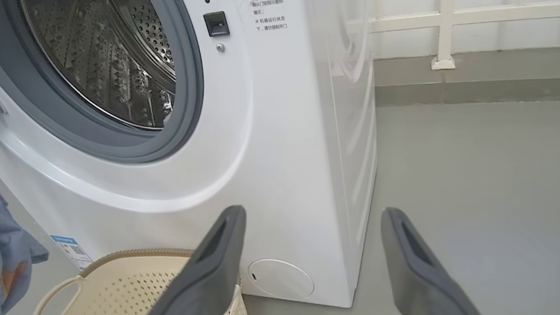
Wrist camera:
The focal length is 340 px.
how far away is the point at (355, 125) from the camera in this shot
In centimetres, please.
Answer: 50.5 centimetres
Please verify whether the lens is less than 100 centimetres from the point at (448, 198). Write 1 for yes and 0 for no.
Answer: 1
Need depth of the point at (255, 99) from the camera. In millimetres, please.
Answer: 352 millimetres
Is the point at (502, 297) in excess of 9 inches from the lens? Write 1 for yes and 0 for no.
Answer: 1
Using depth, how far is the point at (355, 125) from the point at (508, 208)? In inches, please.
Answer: 15.0 inches
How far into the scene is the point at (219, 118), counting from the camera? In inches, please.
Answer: 15.9 inches
